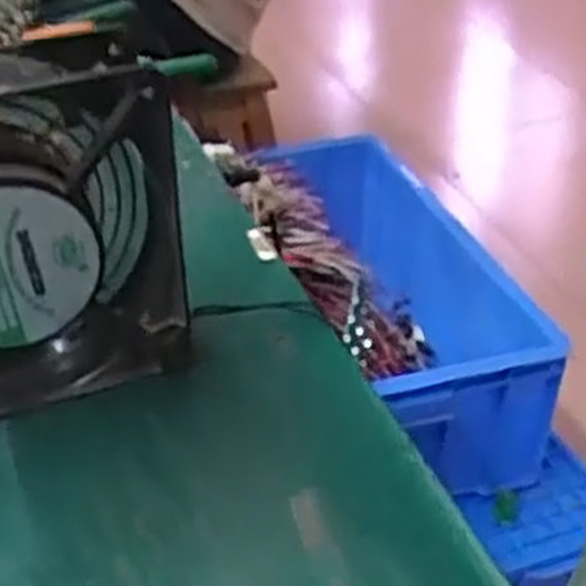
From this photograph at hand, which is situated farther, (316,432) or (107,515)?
(316,432)

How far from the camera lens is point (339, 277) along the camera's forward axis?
1140mm

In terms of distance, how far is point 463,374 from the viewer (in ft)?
3.002

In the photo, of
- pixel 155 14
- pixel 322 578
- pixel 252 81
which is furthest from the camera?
pixel 252 81

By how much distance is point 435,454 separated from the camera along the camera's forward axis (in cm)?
94.5

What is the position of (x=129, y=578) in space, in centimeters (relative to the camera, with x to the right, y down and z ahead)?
(-5.0, 8.7, 30.2)

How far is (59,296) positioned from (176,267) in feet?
0.142

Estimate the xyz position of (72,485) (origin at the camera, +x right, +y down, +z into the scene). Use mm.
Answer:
(-74, 64, 336)

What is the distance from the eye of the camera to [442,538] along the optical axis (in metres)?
0.312

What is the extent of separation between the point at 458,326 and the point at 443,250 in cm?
10.2

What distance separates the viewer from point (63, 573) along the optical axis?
302 millimetres

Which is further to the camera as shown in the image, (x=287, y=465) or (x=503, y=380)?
(x=503, y=380)

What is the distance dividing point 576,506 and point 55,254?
2.588 ft

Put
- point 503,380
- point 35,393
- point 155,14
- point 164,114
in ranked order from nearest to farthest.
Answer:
point 164,114
point 35,393
point 503,380
point 155,14

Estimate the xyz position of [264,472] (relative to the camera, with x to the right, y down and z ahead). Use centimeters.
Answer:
(-1.0, 6.1, 34.2)

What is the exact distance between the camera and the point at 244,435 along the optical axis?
0.358 m

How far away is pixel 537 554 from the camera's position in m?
0.954

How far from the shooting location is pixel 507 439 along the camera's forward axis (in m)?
0.984

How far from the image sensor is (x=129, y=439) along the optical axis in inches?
13.94

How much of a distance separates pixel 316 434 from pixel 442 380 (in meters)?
0.565

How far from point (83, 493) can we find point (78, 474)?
0.40 inches

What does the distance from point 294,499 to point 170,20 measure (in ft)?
3.499

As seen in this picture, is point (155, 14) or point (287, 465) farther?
point (155, 14)
